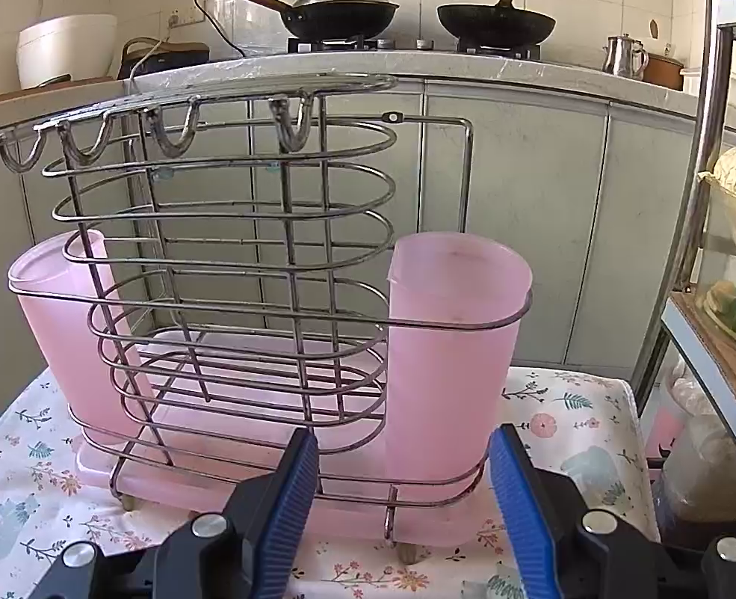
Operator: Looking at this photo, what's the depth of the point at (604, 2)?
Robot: 112.1 cm
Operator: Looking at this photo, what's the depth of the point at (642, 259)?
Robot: 94.5 cm
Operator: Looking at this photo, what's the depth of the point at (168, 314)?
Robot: 129.7 cm
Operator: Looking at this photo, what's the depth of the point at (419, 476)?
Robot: 21.7 cm
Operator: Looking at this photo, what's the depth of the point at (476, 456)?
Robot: 21.6 cm
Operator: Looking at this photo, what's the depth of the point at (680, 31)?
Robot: 102.9 cm
